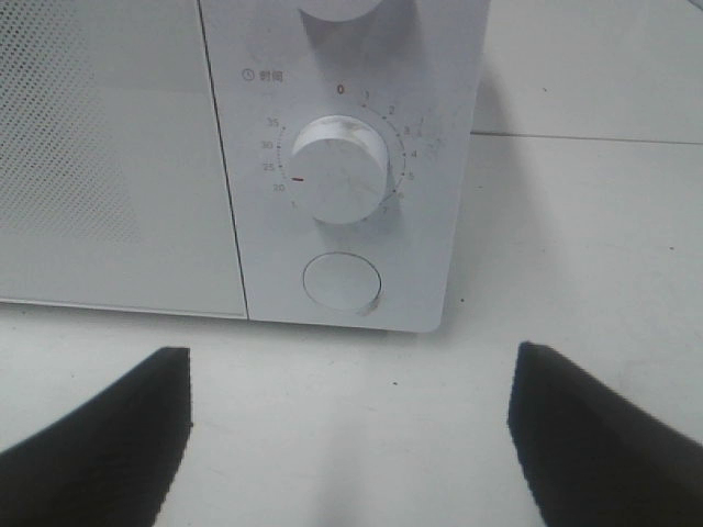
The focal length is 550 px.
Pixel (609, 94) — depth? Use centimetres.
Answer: ~54.9 centimetres
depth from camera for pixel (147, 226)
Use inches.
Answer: ~9.5 inches
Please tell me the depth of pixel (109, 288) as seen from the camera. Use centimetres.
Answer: ~26.8 centimetres
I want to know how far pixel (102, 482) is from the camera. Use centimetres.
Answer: ~8.0 centimetres
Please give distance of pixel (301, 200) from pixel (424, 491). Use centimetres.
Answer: ~12.7 centimetres
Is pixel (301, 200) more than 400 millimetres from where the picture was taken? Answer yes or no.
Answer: no
